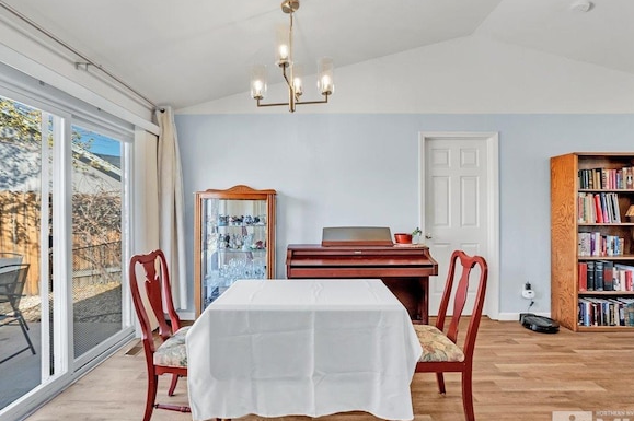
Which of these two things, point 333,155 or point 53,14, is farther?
point 333,155

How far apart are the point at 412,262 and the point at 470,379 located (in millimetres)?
1194

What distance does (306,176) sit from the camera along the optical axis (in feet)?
12.1

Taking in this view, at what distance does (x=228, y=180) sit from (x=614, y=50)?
3.92 m

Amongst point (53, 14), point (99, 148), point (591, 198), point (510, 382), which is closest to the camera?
point (53, 14)

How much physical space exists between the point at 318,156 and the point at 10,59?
2.48 m

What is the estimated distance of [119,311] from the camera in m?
3.21

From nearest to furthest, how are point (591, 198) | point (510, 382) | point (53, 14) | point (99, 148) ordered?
point (53, 14) → point (510, 382) → point (99, 148) → point (591, 198)

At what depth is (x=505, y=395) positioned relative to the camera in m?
2.24

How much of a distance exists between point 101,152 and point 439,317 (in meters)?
2.93

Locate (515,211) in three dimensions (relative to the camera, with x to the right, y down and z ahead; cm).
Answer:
(209, 1, 372)

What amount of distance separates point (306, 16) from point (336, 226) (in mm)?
1902

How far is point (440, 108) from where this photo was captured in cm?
370

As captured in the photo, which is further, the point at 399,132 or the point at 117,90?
the point at 399,132

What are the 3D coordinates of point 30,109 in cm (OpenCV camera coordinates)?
(-176, -62, 215)

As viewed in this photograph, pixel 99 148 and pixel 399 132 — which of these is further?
pixel 399 132

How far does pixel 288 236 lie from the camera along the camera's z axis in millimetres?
3689

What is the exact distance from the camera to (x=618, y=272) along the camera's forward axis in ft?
11.4

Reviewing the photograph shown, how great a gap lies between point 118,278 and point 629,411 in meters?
3.85

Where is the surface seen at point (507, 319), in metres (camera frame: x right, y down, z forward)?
(2.00, 1.15, 3.71)

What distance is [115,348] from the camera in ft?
9.82

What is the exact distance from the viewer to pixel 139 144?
331cm

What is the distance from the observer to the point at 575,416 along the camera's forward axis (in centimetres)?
204
